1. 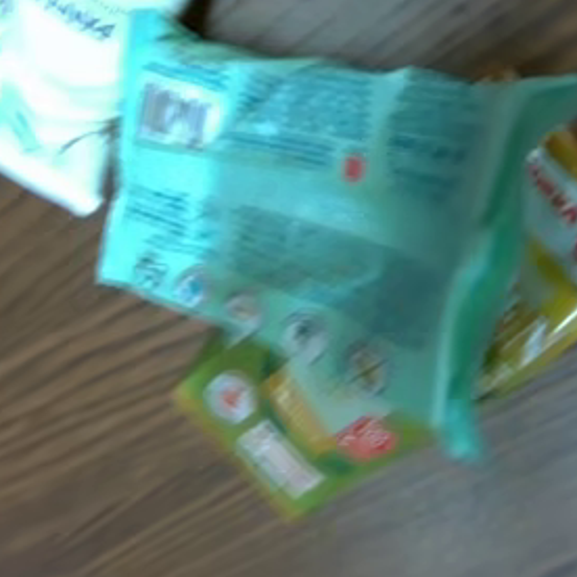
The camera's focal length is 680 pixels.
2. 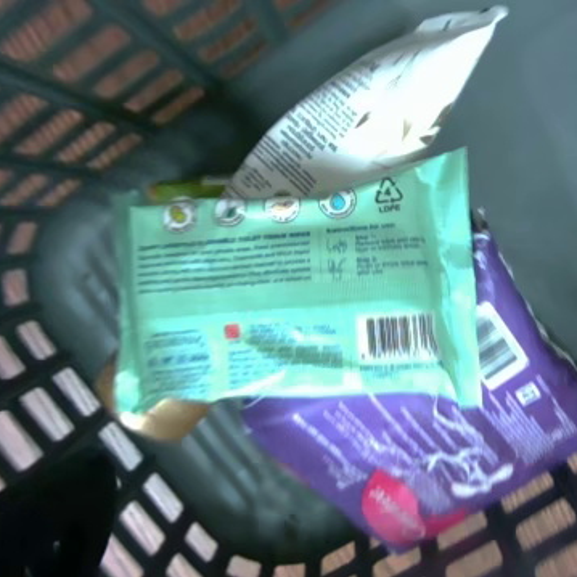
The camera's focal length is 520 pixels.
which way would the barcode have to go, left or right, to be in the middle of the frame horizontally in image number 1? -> Right
